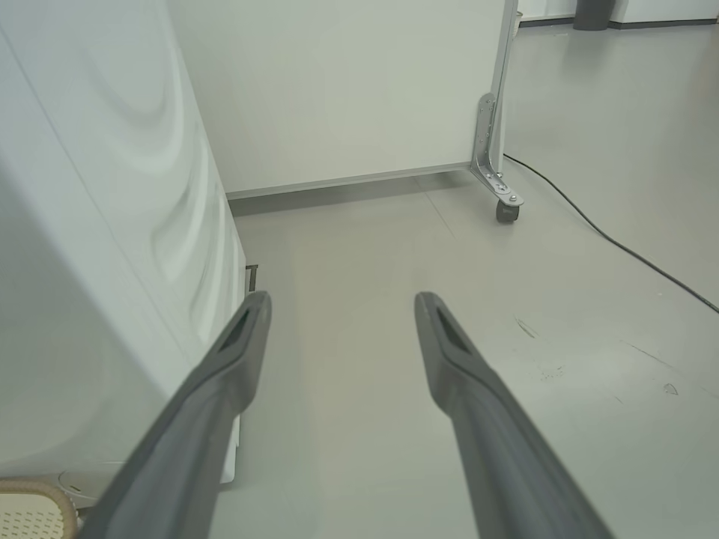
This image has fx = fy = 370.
Q: Are the camera and the spot at pixel (69, 170) separated by more than 400 millimeters?
A: no
Q: What is the depth value of the spot at pixel (683, 79)? In millimeters, please.
A: 1507
Q: checking depth order, the spot at pixel (664, 302) or the spot at pixel (55, 26) nearer the camera?
A: spot at pixel (55, 26)
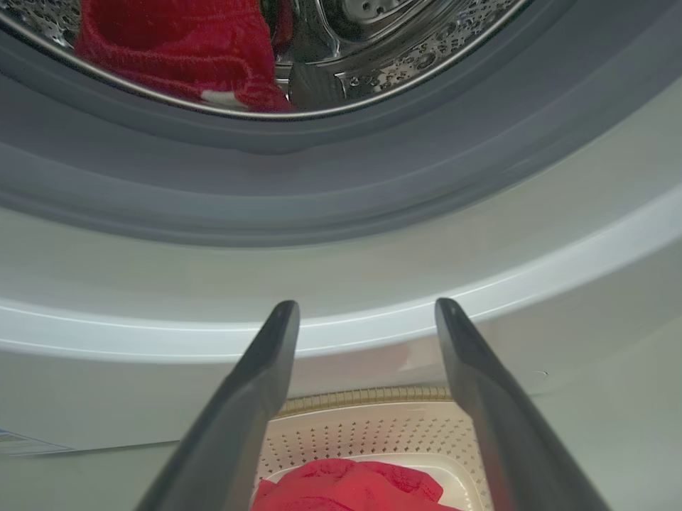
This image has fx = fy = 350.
Q: Are the camera and the spot at pixel (51, 342) separated by more than 110 millimeters?
A: yes
Q: What is the depth value of the spot at pixel (520, 163)? In millimeters, please.
A: 128
Q: checking depth order, the spot at pixel (643, 19) or the spot at pixel (82, 242) nearer the camera?
A: spot at pixel (643, 19)
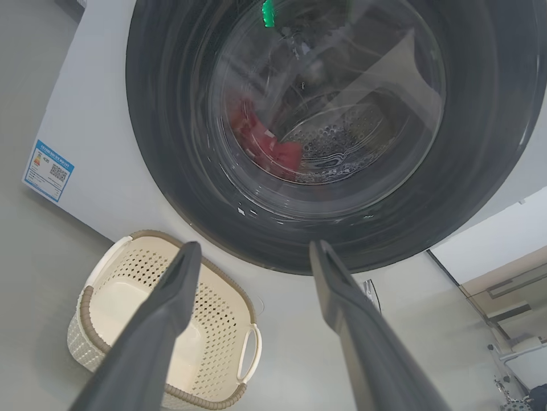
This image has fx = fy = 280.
Q: Are the camera and the spot at pixel (181, 348) separated by more than 660 millimeters?
A: no
Q: What is the depth value of the spot at pixel (4, 206)? In millimeters, please.
A: 409
Q: checking depth order, the spot at pixel (234, 282) or the spot at pixel (119, 160) nearer the camera?
A: spot at pixel (119, 160)
